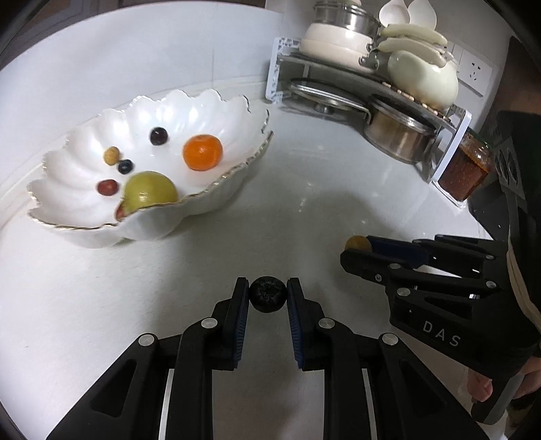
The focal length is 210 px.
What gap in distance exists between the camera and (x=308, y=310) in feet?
0.280

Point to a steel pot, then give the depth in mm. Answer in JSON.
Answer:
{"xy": [400, 138], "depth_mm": 321}

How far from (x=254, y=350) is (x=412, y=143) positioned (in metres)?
0.417

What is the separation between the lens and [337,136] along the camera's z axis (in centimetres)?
37.0

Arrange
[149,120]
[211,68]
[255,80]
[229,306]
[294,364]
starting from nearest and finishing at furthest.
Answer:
[229,306]
[294,364]
[149,120]
[211,68]
[255,80]

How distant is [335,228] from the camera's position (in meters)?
0.208

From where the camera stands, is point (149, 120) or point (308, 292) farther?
point (149, 120)

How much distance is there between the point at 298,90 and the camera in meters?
0.343

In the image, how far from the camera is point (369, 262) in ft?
0.401

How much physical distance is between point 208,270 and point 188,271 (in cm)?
1.7

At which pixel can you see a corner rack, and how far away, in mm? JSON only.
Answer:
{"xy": [351, 76], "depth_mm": 292}

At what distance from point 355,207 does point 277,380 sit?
19.7 cm

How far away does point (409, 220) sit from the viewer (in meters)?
0.236

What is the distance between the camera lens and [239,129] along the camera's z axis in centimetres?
23.7

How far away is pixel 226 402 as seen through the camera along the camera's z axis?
96 millimetres

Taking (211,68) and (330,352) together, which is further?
(211,68)

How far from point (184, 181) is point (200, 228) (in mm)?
66

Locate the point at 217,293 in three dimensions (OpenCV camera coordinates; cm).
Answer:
(-4.0, 5.5, 14.8)

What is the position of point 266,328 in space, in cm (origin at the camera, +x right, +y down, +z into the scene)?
(-0.3, 7.7, 13.6)
